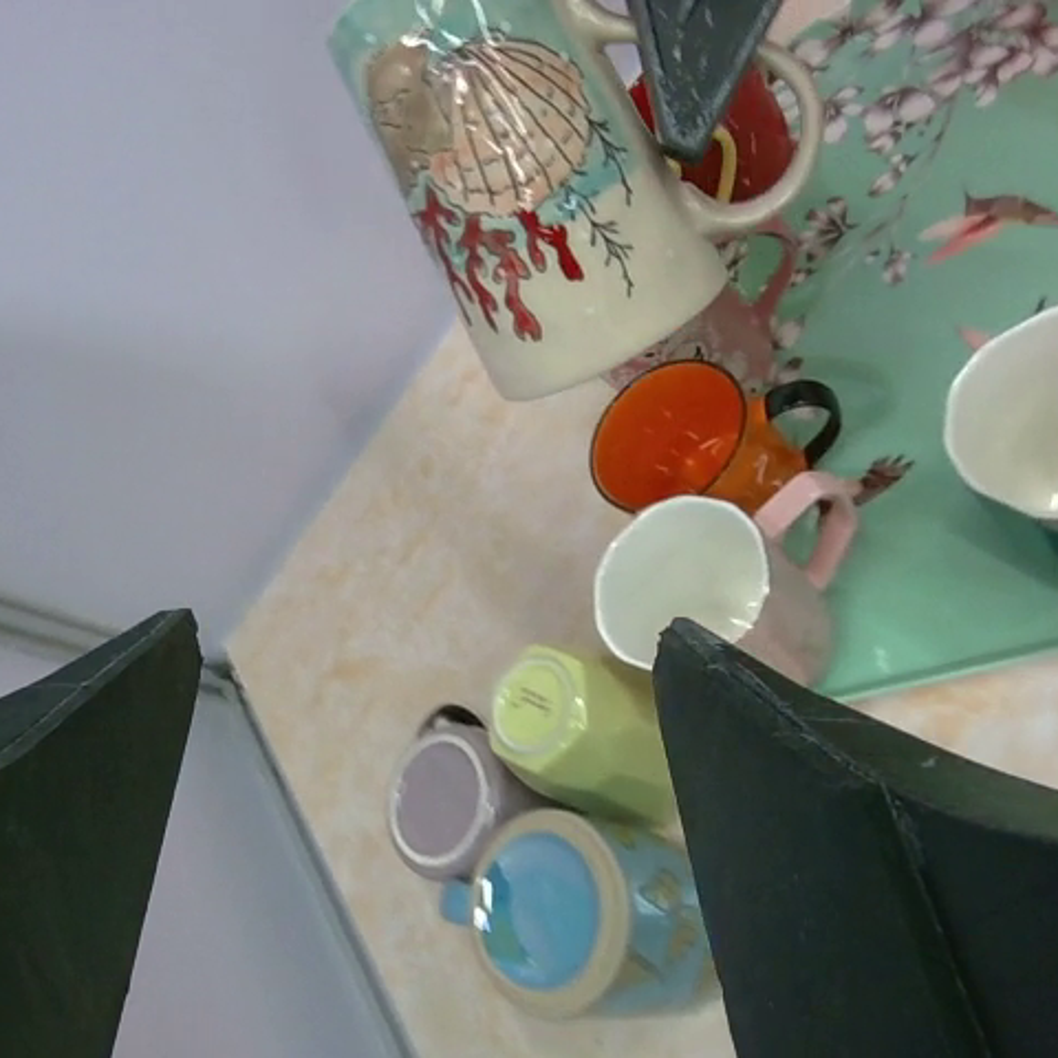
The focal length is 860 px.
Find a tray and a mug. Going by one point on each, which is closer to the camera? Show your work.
Tray: at (948, 219), depth: about 47.0 cm
Mug: at (695, 560), depth: about 38.8 cm
Compare the depths: 38.8 < 47.0
Answer: mug
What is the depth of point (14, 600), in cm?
72.5
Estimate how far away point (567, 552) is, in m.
0.577
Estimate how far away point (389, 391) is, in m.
0.778
